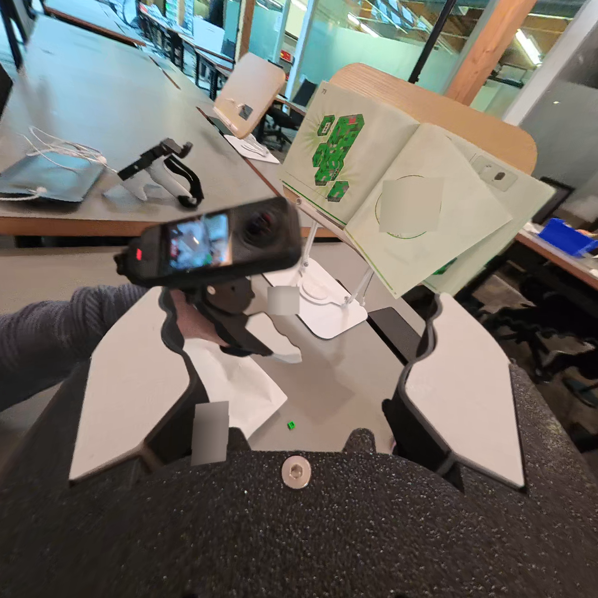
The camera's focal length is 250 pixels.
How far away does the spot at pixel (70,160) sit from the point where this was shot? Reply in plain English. It's 0.490 m away.
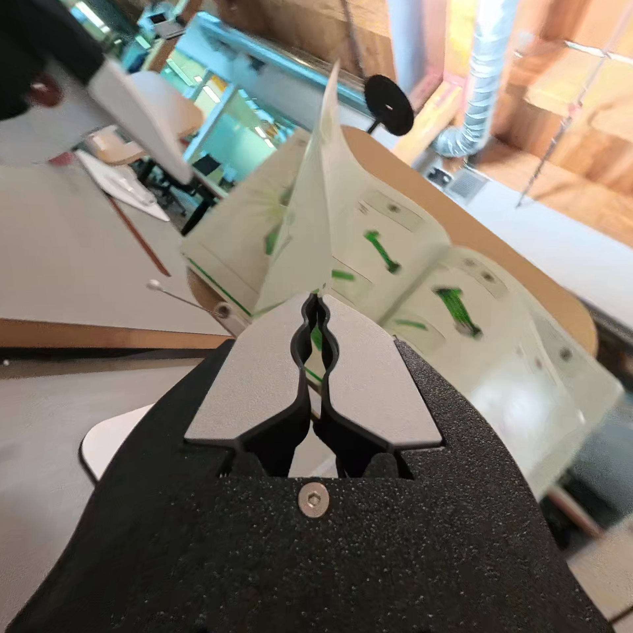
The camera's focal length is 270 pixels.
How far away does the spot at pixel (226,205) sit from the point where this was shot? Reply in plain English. It's 0.257 m away.
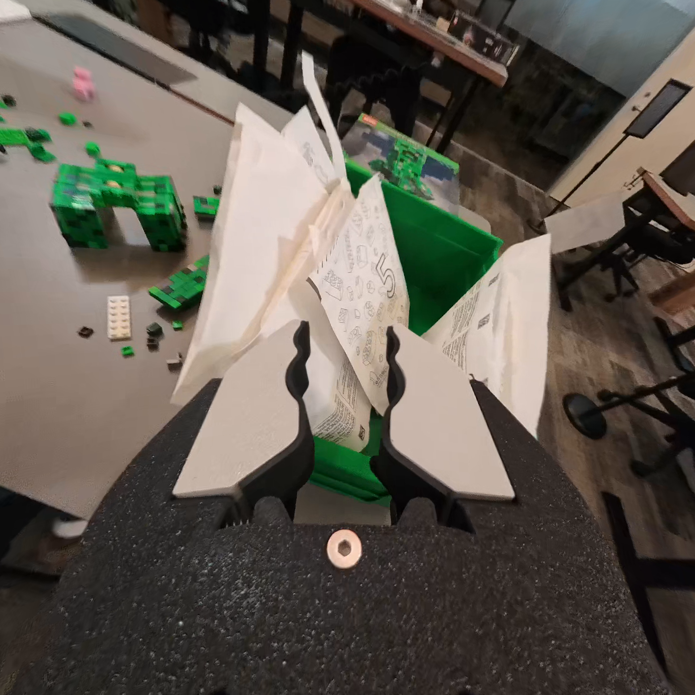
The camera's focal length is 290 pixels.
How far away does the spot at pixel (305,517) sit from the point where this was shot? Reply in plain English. It's 0.241 m away.
